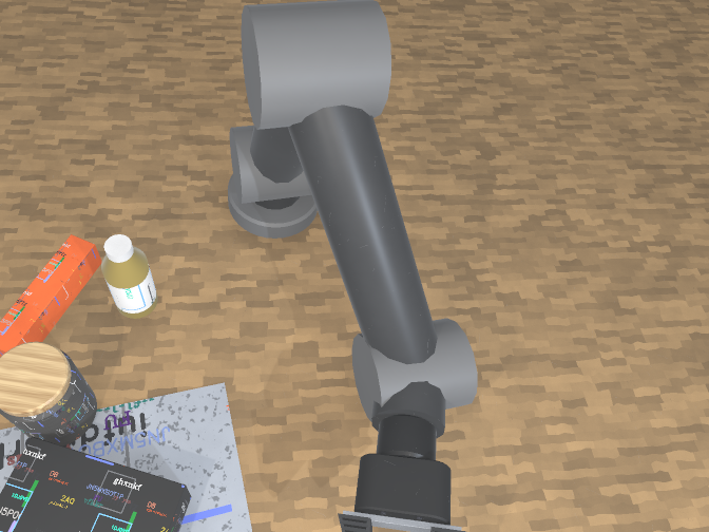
Determine the distance from the bottle at (x=129, y=278) to the spot at (x=363, y=495). Answer in a sentence.
=> It comes to 352 mm.
What's the additional depth of the bottle at (x=129, y=278) compared with the spot at (x=50, y=383)? Answer in a sentence.
=> The bottle at (x=129, y=278) is 103 mm farther back.
So how far is the box at (x=46, y=297) from the jar at (x=42, y=393)? Tell me briefly.
=> Approximately 174 mm.
distance the spot at (x=83, y=360) and the spot at (x=627, y=303)
Answer in a sentence.
=> They're about 754 mm apart.
